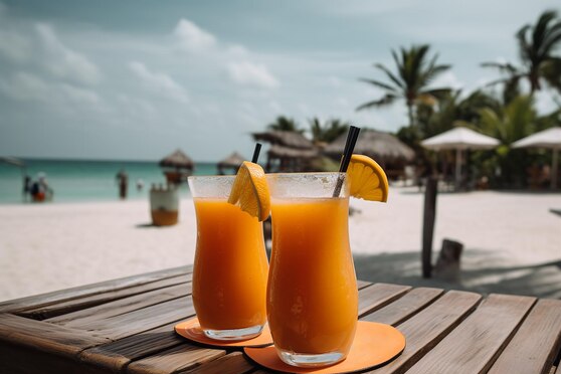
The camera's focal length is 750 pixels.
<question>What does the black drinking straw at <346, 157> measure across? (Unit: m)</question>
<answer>Roughly 0.008 m.</answer>
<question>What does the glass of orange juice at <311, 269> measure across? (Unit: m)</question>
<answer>Roughly 0.071 m.</answer>
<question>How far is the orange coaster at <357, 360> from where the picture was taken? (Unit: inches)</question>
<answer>Roughly 25.7 in.</answer>
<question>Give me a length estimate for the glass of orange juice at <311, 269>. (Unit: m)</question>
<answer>Roughly 0.165 m.</answer>
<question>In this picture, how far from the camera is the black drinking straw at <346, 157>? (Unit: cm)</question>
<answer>Roughly 65.2 cm.</answer>
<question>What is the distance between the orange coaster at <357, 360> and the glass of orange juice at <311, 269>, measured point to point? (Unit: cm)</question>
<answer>Roughly 9.0 cm.</answer>
